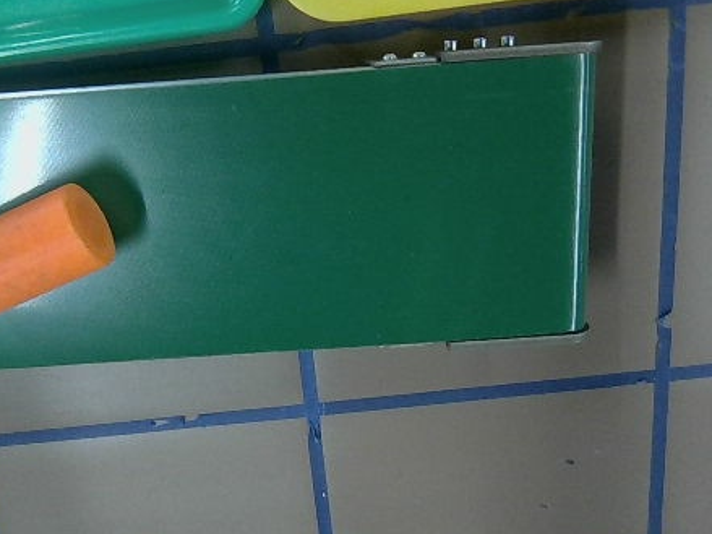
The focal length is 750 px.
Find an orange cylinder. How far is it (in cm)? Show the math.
Position in the image: (54, 239)
Endpoints: (2, 214), (38, 294)
Span in the image = sqrt((38 - 2)^2 + (294 - 214)^2) = 88 px
Physical span: about 4.4 cm
Depth = focal length * physical span / span in the image = 750 * 4.4 / 88 = 37.5 cm
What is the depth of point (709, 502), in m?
0.544
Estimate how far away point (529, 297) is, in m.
0.415
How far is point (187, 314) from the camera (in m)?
0.419
